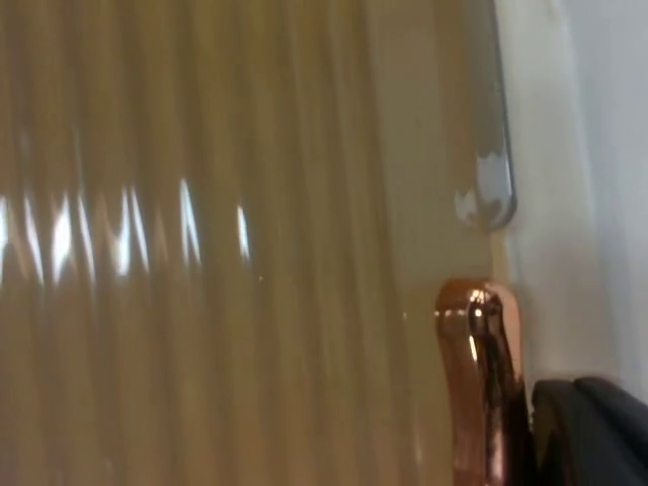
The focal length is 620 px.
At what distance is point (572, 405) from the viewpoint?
0.104 m

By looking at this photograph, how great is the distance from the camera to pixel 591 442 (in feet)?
0.298

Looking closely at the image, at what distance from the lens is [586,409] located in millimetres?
102

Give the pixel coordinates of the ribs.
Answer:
[153, 233]
